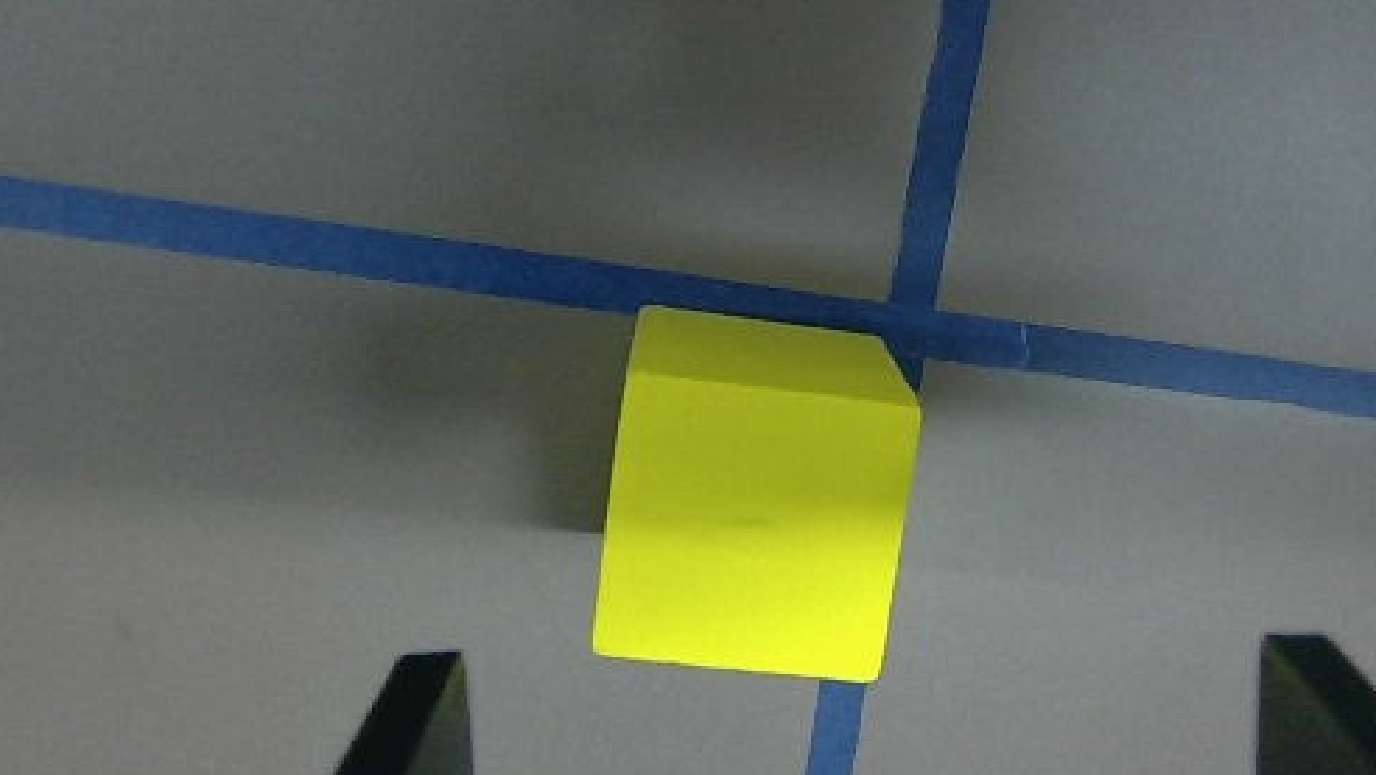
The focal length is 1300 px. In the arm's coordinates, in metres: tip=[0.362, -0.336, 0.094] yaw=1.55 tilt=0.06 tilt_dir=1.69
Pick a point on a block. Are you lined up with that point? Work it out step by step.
Block: pixel (767, 440)
Where the gripper would land: (812, 519)
Offset right in the image ≈ -0.007 m
Offset up in the image ≈ 0.014 m
Image right, in the arm's axes = (cos(yaw), sin(yaw)) = (cos(1.55), sin(1.55)) = (0.021, 1.000)
Image up, in the arm's axes = (-sin(yaw), cos(yaw)) = (-1.000, 0.021)
Move = offset right * image right + offset up * image up = -0.007 * (0.021, 1.000) + 0.014 * (-1.000, 0.021) = (-0.014, -0.007) m
Target = tip + move = (0.362, -0.336) + (-0.014, -0.007) = (0.348, -0.343) m
Distance to move = sqrt((-0.014)^2 + (-0.007)^2) = 0.016 m
Lined up (within 0.02 m)? 0.016 < 0.02, so yes
